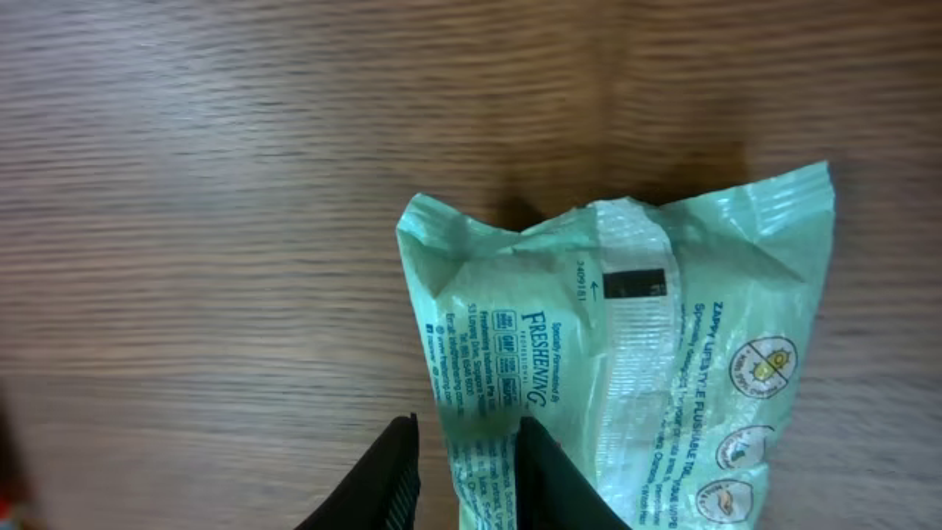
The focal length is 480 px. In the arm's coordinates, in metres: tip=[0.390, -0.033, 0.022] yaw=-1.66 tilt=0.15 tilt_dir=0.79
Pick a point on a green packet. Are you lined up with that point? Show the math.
Green packet: at (615, 318)
Spot straight below the gripper: (465, 439)
Error right in the image ≈ 0.027 m
Error up in the image ≈ 0.026 m
Image right, in the arm's axes = (cos(yaw), sin(yaw)) = (cos(-1.66), sin(-1.66)) = (-0.089, -0.996)
Image up, in the arm's axes = (-sin(yaw), cos(yaw)) = (0.996, -0.089)
Move = error right * image right + error up * image up = 0.027 * (-0.089, -0.996) + 0.026 * (0.996, -0.089) = (0.023, -0.029) m
New position = tip + move = (0.390, -0.033) + (0.023, -0.029) = (0.413, -0.062) m
Distance to move = sqrt(0.023^2 + (-0.029)^2) = 0.037 m
Lined up (within 0.02 m)? 0.037 >= 0.02, so no
